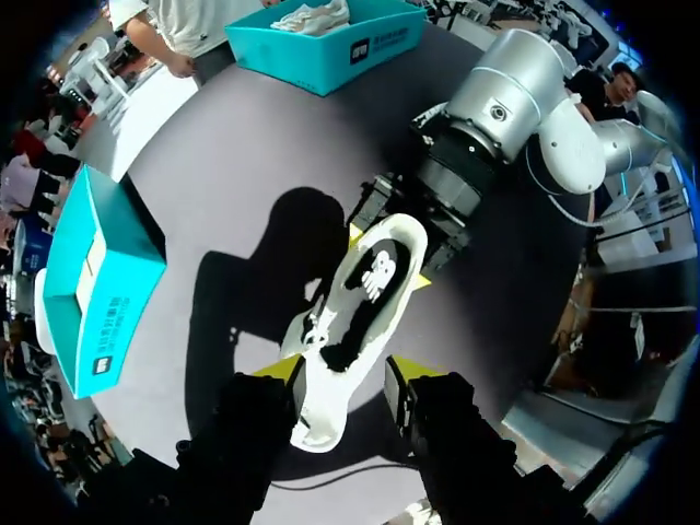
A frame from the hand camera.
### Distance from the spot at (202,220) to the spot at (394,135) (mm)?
I get 351 mm.

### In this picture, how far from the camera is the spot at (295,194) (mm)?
It's 327 mm away.

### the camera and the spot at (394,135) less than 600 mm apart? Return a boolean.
True

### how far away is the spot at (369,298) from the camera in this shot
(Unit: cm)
That's 28.2 cm.

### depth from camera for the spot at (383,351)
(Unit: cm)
Somewhere near 30.3 cm.

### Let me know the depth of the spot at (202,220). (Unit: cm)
Around 31.9 cm.

